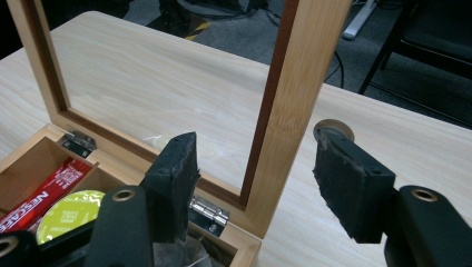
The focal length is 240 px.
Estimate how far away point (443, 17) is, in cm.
80.6
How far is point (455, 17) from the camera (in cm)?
80.3
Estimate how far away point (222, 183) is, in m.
0.173
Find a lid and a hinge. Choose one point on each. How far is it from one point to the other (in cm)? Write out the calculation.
Lid: at (266, 101), depth ≈ 11.7 cm
Hinge: at (208, 216), depth ≈ 17.7 cm
Gap across the image ≈ 8.4 cm
Depth gap = 17.7 − 11.7 = 6.0 cm
Straight-line distance = √(gap across the image² + depth gap²) = √(8.4² + 6.0²) = 10.3 cm
